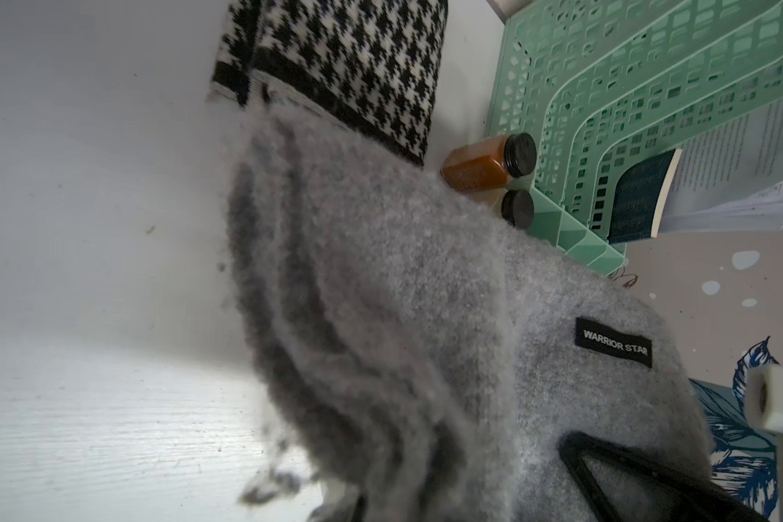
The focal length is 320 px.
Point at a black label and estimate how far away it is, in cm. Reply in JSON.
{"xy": [613, 341], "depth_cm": 20.0}
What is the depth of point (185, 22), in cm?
23.4
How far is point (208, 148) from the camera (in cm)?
24.9
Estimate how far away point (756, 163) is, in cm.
36.8
